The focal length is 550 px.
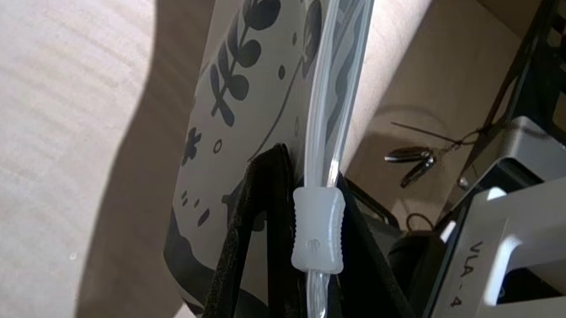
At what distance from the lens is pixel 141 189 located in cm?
24.3

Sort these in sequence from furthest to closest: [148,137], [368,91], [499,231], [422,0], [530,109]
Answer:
1. [530,109]
2. [499,231]
3. [422,0]
4. [368,91]
5. [148,137]

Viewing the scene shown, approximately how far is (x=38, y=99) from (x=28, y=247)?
0.064 meters

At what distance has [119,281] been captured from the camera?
226 millimetres

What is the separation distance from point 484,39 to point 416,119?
41.4cm

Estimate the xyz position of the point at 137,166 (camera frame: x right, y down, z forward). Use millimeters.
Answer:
(-66, 4, 245)

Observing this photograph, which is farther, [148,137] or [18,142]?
[148,137]

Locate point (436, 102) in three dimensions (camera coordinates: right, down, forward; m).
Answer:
(0.393, -0.144, 1.459)

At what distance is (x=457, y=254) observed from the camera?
465 millimetres

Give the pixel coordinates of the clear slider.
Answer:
(318,229)

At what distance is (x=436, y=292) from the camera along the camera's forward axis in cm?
45.5

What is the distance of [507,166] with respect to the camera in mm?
510

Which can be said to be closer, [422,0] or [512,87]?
[422,0]

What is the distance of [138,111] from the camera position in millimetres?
252

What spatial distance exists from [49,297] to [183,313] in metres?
0.057

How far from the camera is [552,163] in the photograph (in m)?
0.523

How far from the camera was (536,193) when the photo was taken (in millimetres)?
433

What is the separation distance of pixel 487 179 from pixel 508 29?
4.403 feet
